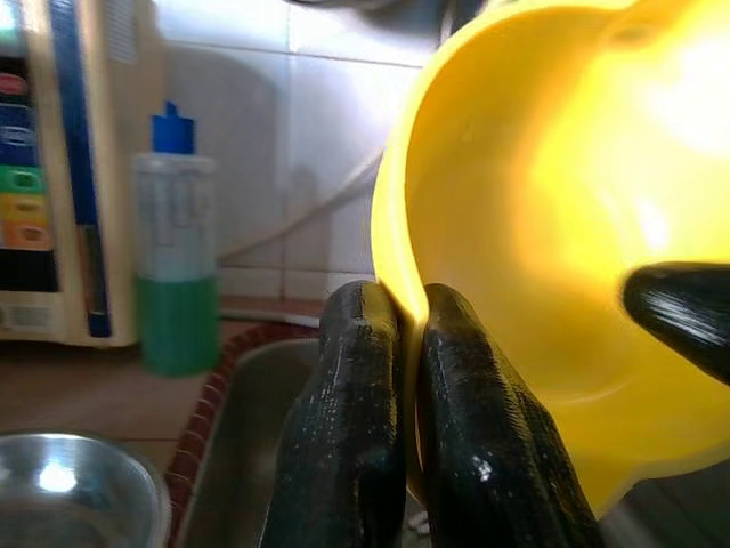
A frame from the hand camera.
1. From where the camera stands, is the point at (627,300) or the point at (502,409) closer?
It's the point at (502,409).
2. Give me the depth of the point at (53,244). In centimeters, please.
Depth: 32.4 centimetres.
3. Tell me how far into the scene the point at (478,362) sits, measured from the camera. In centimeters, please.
I'd say 6.7 centimetres.
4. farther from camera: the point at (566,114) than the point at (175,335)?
Nope.
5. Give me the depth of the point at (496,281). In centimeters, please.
I'd say 15.0 centimetres.
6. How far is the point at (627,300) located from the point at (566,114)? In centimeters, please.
Somewhere around 6.7 centimetres.
